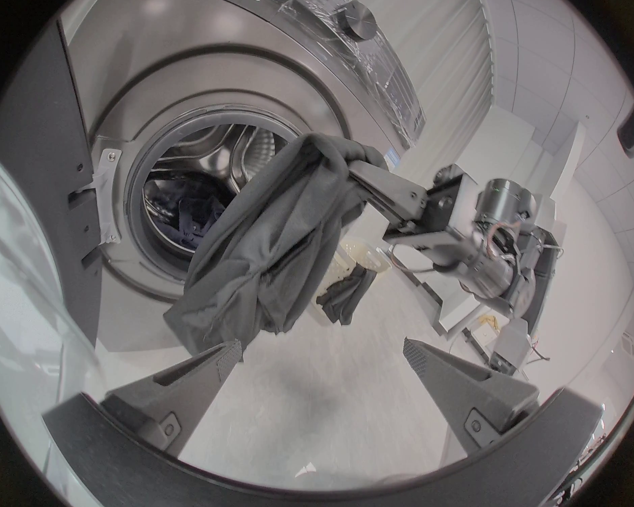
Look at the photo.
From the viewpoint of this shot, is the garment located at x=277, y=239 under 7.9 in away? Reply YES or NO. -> YES
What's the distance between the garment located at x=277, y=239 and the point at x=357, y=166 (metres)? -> My estimate is 0.083 m.
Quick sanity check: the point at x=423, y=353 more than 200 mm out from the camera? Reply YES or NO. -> NO
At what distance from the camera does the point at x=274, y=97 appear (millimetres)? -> It's about 169 mm away.
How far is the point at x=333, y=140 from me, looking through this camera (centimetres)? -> Its depth is about 9.5 cm.
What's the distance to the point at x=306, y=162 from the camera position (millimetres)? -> 114 mm.
